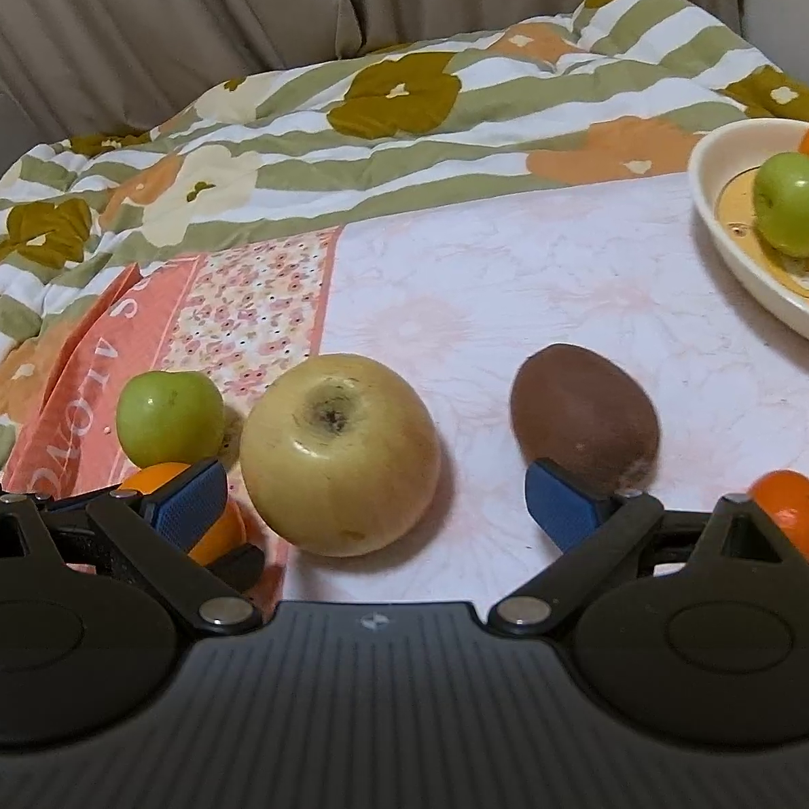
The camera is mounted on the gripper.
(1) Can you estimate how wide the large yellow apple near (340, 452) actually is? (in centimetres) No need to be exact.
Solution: About 7 cm.
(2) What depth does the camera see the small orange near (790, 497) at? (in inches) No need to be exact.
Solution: About 5 in.
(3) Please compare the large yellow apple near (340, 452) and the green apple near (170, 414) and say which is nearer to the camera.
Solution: The large yellow apple.
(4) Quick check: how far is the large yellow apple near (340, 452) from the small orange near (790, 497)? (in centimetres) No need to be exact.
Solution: About 15 cm.
